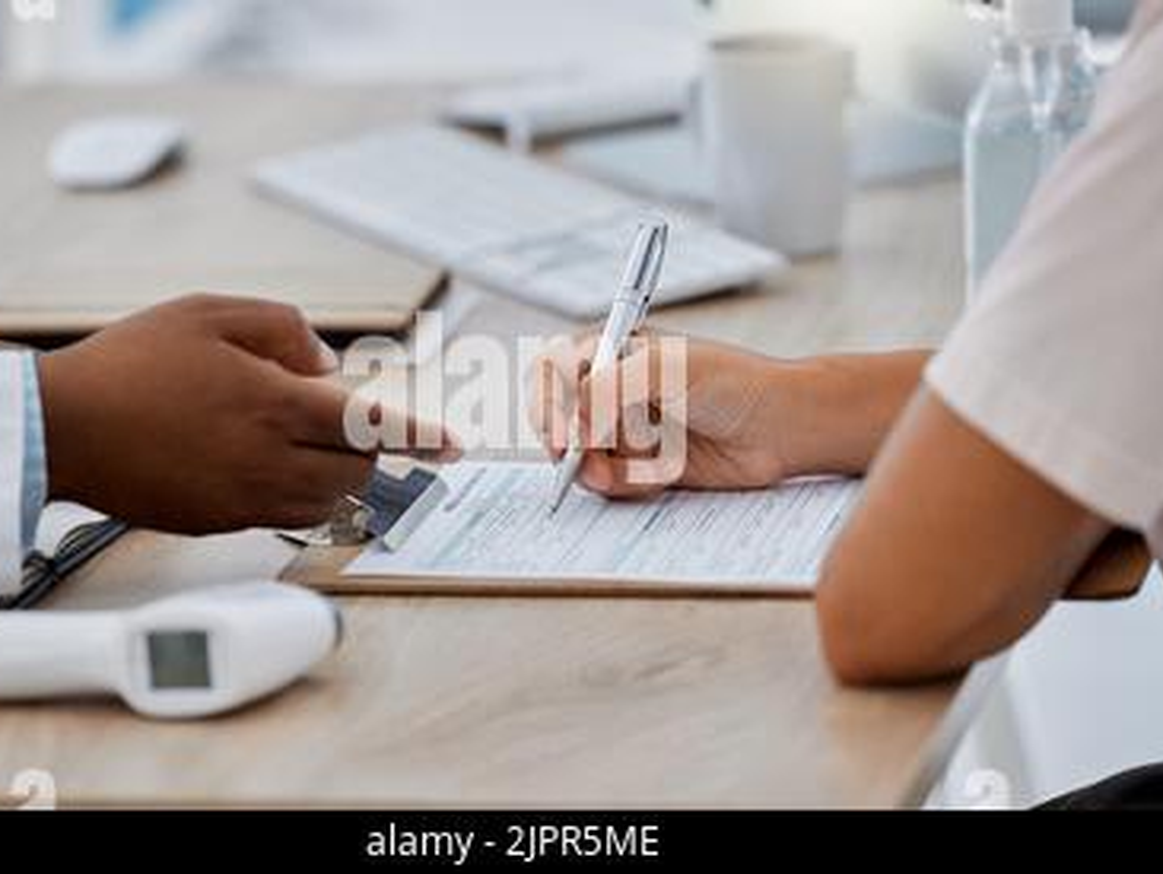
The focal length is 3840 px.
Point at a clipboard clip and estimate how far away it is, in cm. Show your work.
Position in the image: (379, 513)
Endpoints: (284, 538), (446, 484)
Span in pixels = √((446 − 284)² + (538 − 484)²) = 171 px
Real span ≈ 6.5 cm
Depth = focal length × real span ÷ span in pixels = 3840 × 6.5 ÷ 171 = 146.0 cm
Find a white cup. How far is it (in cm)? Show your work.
Position in the image: (780, 138)
Endpoints: (767, 36), (792, 252)
Span in pixels = √((792 − 767)² + (252 − 36)²) = 217 px
Real span ≈ 10.5 cm
Depth = focal length × real span ÷ span in pixels = 3840 × 10.5 ÷ 217 = 185.8 cm
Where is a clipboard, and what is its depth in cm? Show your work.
Position in the image: (421, 494)
Endpoints: (306, 551), (1145, 576)
Span in pixels = √((1145 − 306)² + (576 − 551)²) = 839 px
Real span ≈ 31.1 cm
Depth = focal length × real span ÷ span in pixels = 3840 × 31.1 ÷ 839 = 142.3 cm
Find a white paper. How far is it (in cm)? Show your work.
Position in the image: (621, 535)
Endpoints: (347, 567), (837, 529)
Span in pixels = √((837 − 347)² + (567 − 529)²) = 491 px
Real span ≈ 18.4 cm
Depth = focal length × real span ÷ span in pixels = 3840 × 18.4 ÷ 491 = 143.9 cm
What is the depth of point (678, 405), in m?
1.481
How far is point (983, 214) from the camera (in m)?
1.718
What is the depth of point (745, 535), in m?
1.432
